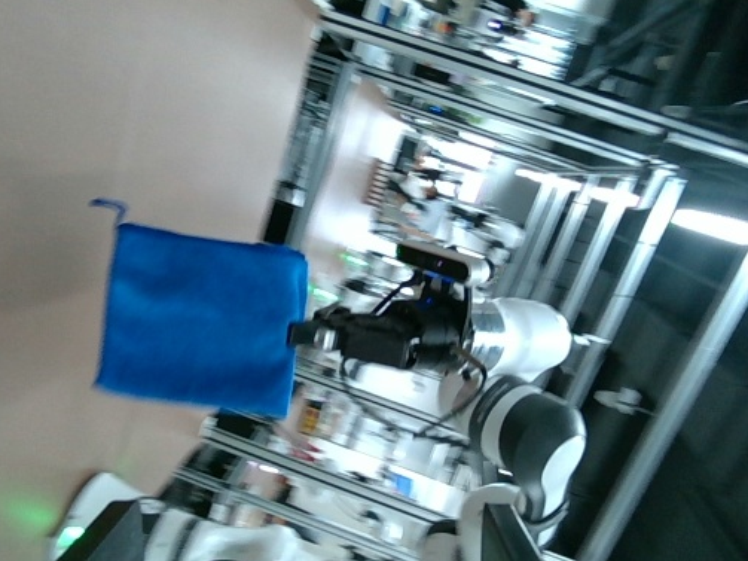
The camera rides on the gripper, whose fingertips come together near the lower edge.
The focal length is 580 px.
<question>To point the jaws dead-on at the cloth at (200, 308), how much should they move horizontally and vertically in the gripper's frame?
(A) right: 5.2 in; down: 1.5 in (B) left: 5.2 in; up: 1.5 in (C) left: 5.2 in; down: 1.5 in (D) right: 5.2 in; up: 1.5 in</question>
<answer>B</answer>
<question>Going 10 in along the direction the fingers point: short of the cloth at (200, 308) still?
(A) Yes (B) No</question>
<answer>A</answer>
